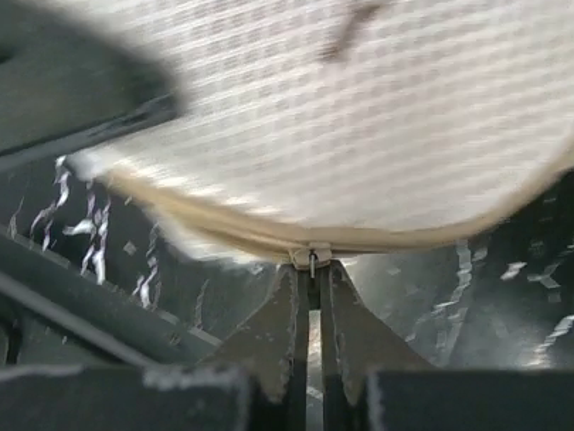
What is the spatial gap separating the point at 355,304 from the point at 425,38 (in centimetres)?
6.2

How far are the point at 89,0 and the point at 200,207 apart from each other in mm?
50

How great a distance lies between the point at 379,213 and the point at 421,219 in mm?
11

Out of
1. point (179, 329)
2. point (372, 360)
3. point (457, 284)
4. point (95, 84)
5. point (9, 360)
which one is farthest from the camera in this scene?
point (9, 360)

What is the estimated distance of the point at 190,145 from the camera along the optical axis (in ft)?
0.41

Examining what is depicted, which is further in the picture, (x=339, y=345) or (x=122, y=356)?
(x=122, y=356)

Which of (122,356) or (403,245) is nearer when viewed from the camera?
(403,245)

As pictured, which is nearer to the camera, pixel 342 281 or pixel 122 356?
pixel 342 281

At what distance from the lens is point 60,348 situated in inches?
13.61

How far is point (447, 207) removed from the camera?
131mm

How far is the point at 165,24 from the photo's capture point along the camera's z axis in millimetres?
122

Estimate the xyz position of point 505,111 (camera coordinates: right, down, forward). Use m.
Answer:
(0.052, -0.025, 0.127)

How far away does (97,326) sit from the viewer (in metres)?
0.34

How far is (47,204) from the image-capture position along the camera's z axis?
0.34 meters

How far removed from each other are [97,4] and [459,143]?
0.284 ft

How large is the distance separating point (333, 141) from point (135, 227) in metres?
0.21

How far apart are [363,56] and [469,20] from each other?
2.6cm

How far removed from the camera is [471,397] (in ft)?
0.11

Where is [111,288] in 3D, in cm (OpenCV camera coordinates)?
(-10.0, 4.1, 32.4)

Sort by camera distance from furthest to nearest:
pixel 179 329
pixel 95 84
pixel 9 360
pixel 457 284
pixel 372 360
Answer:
pixel 9 360, pixel 179 329, pixel 457 284, pixel 95 84, pixel 372 360

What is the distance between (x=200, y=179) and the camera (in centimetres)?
12.7

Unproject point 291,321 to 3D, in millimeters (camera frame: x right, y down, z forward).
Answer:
(1, 19, 99)

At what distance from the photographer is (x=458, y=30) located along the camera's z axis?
12.4cm
